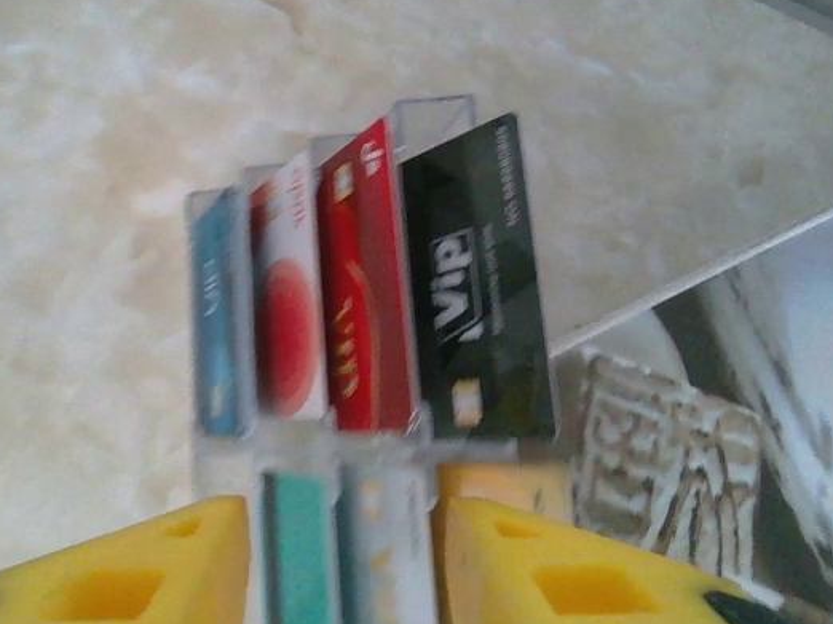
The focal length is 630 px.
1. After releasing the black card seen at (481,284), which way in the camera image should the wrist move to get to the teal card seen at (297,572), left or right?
left
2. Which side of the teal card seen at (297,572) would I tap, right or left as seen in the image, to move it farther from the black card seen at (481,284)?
right
